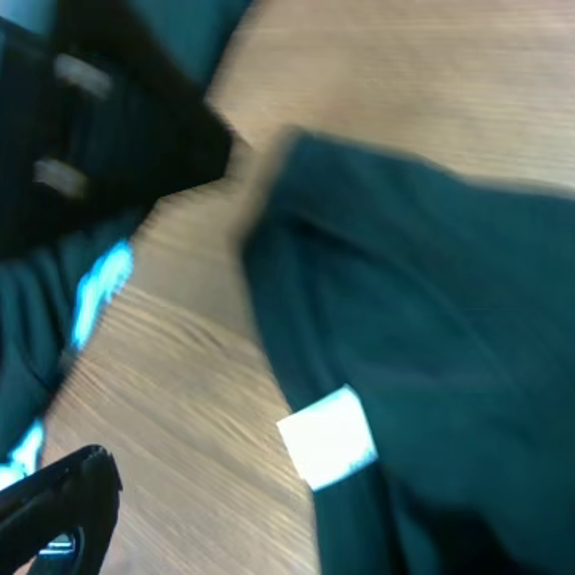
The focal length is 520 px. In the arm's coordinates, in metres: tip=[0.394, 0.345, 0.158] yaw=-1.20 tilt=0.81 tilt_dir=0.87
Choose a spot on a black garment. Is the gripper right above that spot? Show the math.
Black garment: pixel (543, 329)
Spot straight below the gripper: (520, 444)
Error right in the image ≈ 0.014 m
Error up in the image ≈ 0.053 m
Image right, in the arm's axes = (cos(yaw), sin(yaw)) = (cos(-1.20), sin(-1.20)) = (0.362, -0.932)
Image up, in the arm's axes = (-sin(yaw), cos(yaw)) = (0.932, 0.362)
Move = error right · image right + error up · image up = 0.014 · (0.362, -0.932) + 0.053 · (0.932, 0.362) = (0.054, 0.006) m
Goal = tip + move = (0.394, 0.345) + (0.054, 0.006) = (0.448, 0.351) m
Length of the move = √(0.054² + 0.006²) = 0.054 m
Lined up (within 0.02 m)? 0.054 ≥ 0.02, so no
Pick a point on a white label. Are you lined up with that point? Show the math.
White label: pixel (326, 433)
Spot straight below the gripper: (520, 444)
Error right in the image ≈ -0.101 m
Error up in the image ≈ 0.004 m
Image right, in the arm's axes = (cos(yaw), sin(yaw)) = (cos(-1.20), sin(-1.20)) = (0.362, -0.932)
Image up, in the arm's axes = (-sin(yaw), cos(yaw)) = (0.932, 0.362)
Move = error right · image right + error up · image up = -0.101 · (0.362, -0.932) + 0.004 · (0.932, 0.362) = (-0.033, 0.096) m
Goal = tip + move = (0.394, 0.345) + (-0.033, 0.096) = (0.361, 0.441) m
Length of the move = √((-0.033)² + 0.096²) = 0.102 m
Lined up (within 0.02 m)? 0.102 ≥ 0.02, so no
